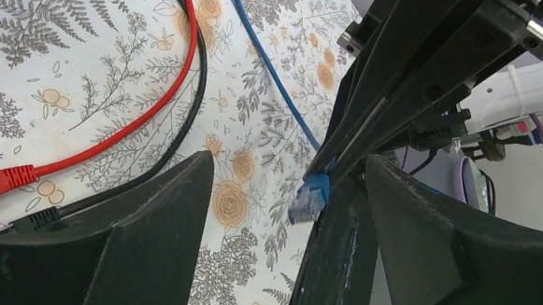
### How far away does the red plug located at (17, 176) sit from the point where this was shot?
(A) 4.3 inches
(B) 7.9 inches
B

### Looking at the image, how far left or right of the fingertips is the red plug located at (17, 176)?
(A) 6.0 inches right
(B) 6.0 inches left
B

